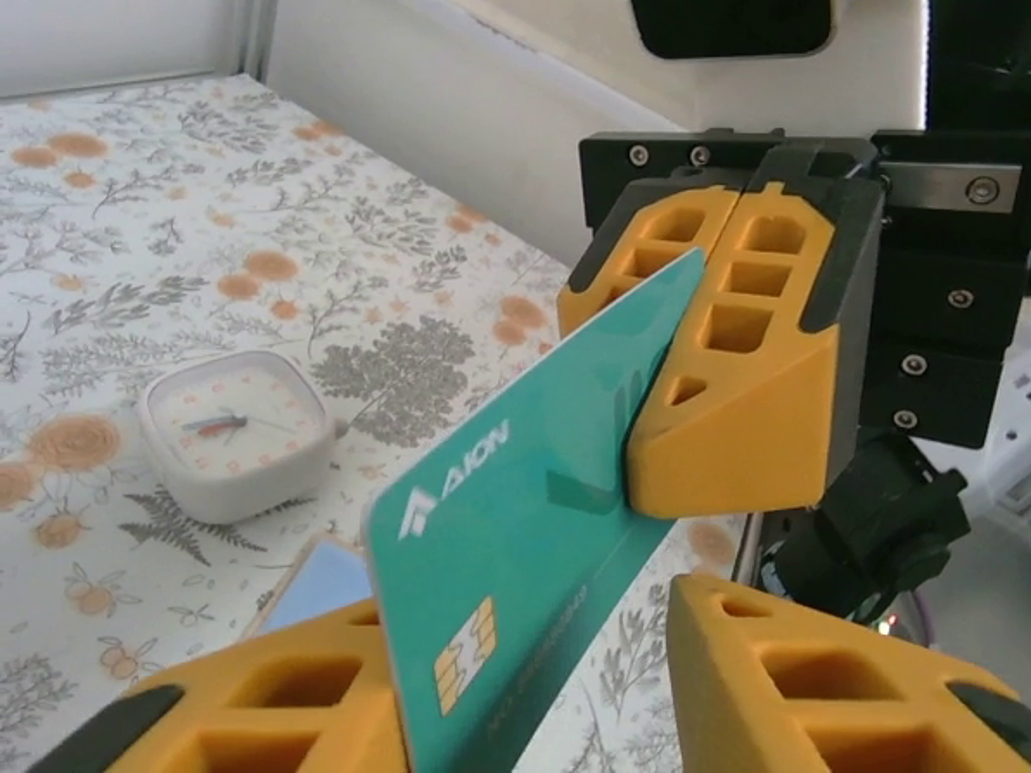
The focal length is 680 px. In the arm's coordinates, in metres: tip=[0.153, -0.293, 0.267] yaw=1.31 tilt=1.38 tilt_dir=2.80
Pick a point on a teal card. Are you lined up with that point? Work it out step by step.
Teal card: pixel (505, 543)
Going straight down, the gripper lands at: (560, 611)
Error right in the image ~ -0.014 m
Error up in the image ~ -0.004 m
Image right, in the arm's axes = (cos(yaw), sin(yaw)) = (cos(1.31), sin(1.31)) = (0.258, 0.966)
Image up, in the arm's axes = (-sin(yaw), cos(yaw)) = (-0.966, 0.258)
Move = error right * image right + error up * image up = -0.014 * (0.258, 0.966) + (-0.004) * (-0.966, 0.258) = (0.000, -0.015) m
Goal = tip + move = (0.153, -0.293) + (0.000, -0.015) = (0.153, -0.308) m
Length of the move = sqrt(0.000**2 + (-0.015)**2) = 0.015 m
Lined up (within 0.02 m)? 0.015 < 0.02, so yes
